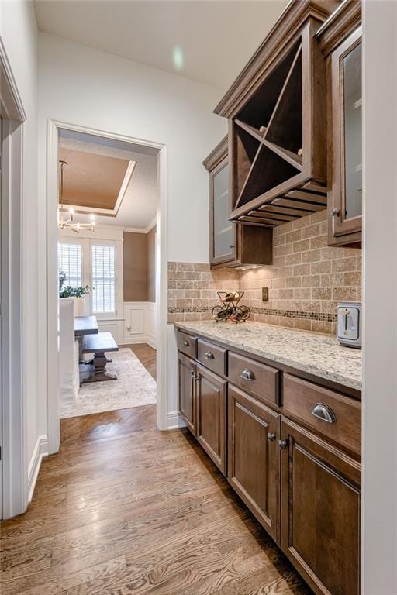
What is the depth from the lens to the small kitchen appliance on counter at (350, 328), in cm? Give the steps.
Opposite edges: (348, 302), (348, 347)
Actual size across the view ≈ 20.7 cm
Size in pixels = 347 - 302 = 45 px
Focal length ≈ 270 px
Distance = focal length * actual size / size in pixels = 270 * 20.7 / 45 = 124.2 cm
